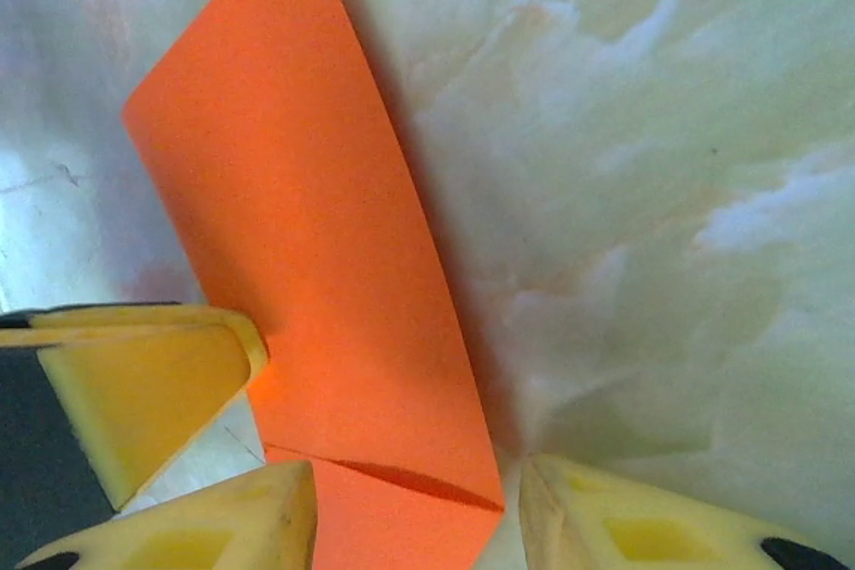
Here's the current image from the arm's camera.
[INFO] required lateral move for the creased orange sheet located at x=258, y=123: left
